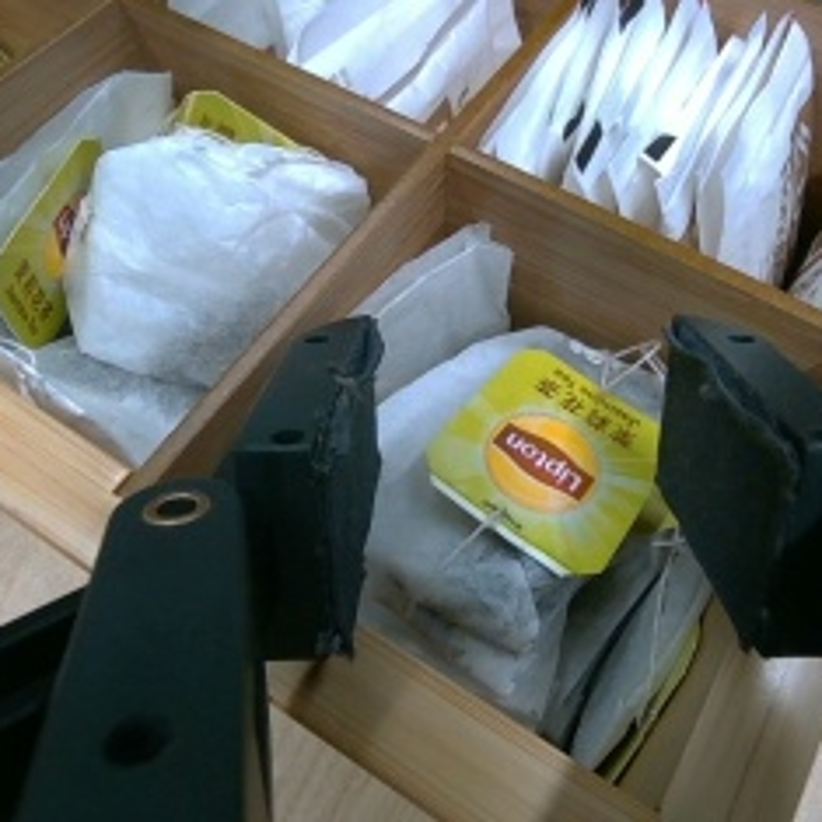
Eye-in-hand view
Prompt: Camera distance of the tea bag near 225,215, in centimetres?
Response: 11.9 cm

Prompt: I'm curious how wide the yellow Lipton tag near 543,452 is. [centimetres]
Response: 2.7 cm

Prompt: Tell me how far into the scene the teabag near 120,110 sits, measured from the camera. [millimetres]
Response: 124 mm

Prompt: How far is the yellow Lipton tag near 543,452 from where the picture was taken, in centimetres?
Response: 10.6 cm

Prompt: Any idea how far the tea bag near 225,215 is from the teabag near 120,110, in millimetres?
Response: 27 mm

